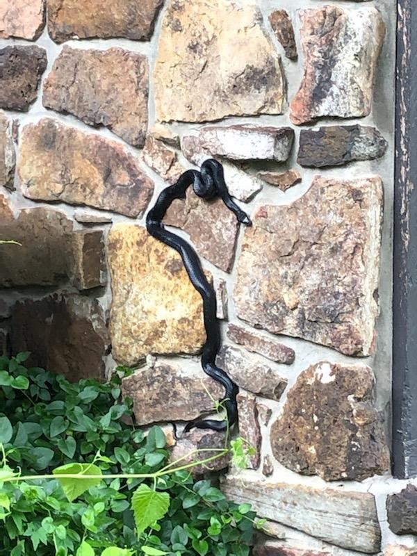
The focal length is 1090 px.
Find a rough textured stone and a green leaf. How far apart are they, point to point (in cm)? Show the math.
Rough textured stone: pixel (315, 265), depth ≈ 324.3 cm
Green leaf: pixel (149, 507), depth ≈ 288.2 cm
Offset in the image plane ≈ 80.0 cm
Depth offset = 324.3 − 288.2 = 36.1 cm
Straight-line distance = √(offset in the image plane² + depth offset²) = √(80.0² + 36.1²) = 87.8 cm
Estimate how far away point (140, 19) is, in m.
3.500
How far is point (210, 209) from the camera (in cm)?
343.6
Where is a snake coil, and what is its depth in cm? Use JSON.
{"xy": [196, 275], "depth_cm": 343.9}
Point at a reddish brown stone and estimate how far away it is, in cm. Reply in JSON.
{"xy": [80, 169], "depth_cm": 368.9}
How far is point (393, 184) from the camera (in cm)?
316.9
